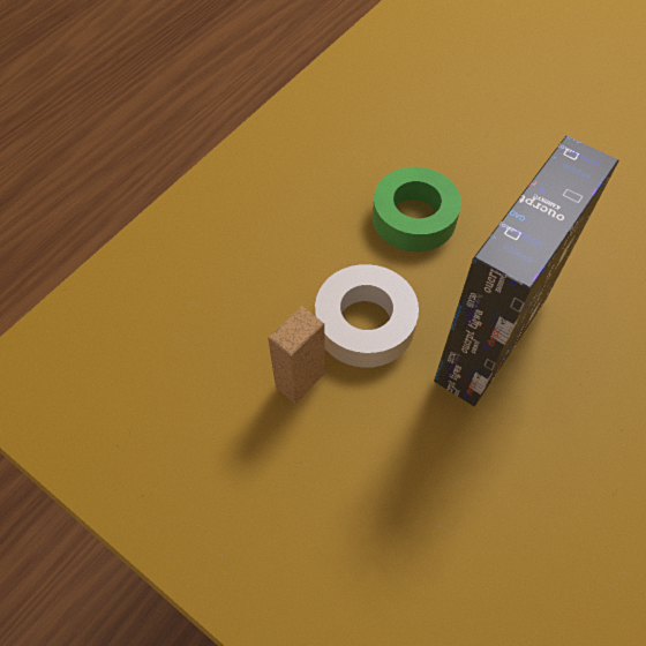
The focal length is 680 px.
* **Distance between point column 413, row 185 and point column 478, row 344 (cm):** 16 centimetres
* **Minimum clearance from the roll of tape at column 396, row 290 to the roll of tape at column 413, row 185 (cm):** 3 centimetres
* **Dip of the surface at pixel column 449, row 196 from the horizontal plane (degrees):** 0 deg
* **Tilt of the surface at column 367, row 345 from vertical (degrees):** 90 deg
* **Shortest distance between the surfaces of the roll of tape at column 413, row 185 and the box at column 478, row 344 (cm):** 5 centimetres
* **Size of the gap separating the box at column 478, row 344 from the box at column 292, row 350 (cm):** 6 centimetres
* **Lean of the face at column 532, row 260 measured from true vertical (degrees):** 90 deg
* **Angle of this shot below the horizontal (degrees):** 60 deg
